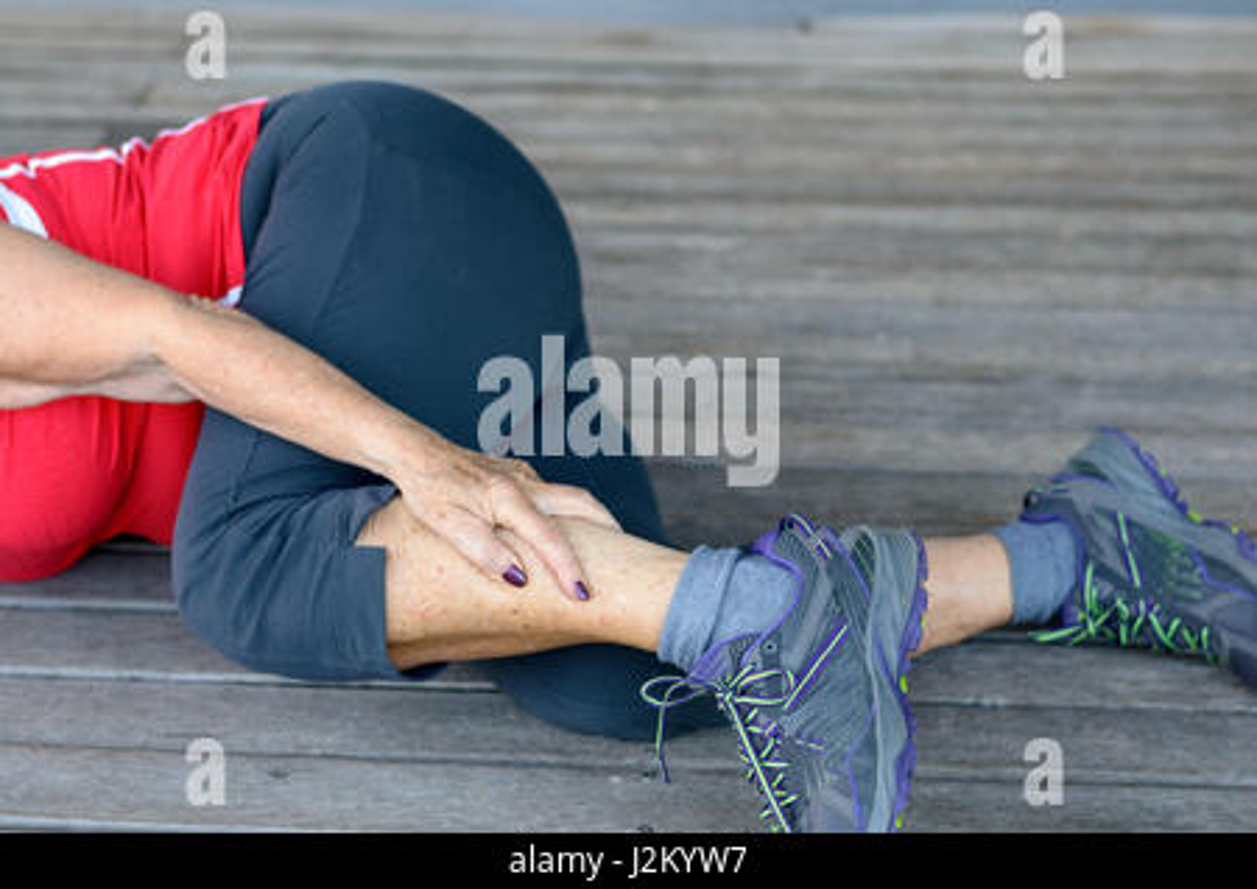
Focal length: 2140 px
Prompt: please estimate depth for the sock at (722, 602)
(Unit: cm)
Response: ~146.1 centimeters

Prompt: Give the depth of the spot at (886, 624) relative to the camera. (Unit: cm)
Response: ~150.0 centimeters

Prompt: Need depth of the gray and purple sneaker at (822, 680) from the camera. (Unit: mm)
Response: ~1452 millimeters

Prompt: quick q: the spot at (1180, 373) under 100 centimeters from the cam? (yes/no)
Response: No

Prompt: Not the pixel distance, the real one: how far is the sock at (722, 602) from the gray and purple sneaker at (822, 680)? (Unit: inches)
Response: ~3.4 inches

